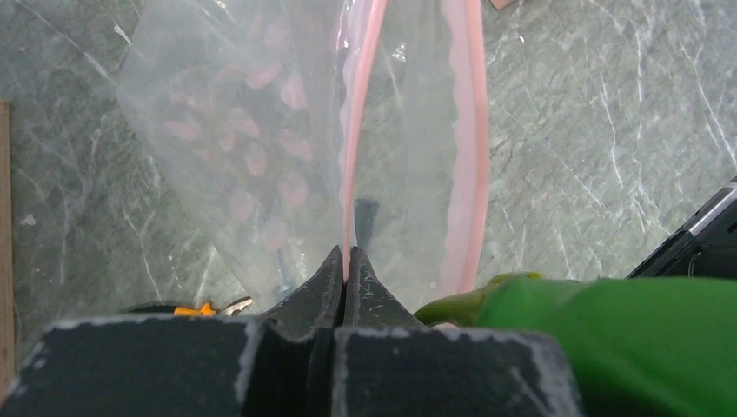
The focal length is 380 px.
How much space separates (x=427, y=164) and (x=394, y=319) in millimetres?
330

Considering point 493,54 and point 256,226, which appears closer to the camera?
point 256,226

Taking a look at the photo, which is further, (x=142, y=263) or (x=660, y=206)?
(x=660, y=206)

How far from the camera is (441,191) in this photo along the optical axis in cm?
39.5

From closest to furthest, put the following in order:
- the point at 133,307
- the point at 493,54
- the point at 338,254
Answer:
1. the point at 338,254
2. the point at 133,307
3. the point at 493,54

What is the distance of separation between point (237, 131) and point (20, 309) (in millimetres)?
263

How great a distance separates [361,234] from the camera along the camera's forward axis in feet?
1.264

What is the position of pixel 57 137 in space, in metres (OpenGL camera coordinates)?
(-0.303, 0.072, -0.363)

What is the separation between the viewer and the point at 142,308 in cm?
36.1

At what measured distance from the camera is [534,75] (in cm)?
41.5

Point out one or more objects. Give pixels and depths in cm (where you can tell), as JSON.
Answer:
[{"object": "zipper", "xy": [352, 135]}, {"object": "bag", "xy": [253, 130], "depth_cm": 37.6}]

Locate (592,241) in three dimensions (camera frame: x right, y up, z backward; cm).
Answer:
(24.8, -3.4, -41.0)

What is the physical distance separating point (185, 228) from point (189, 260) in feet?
0.105

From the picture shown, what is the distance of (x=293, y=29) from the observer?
0.363 m

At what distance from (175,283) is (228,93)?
195 mm

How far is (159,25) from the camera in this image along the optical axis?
14.47 inches

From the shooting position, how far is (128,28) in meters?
0.376

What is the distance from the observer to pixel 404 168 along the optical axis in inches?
15.53
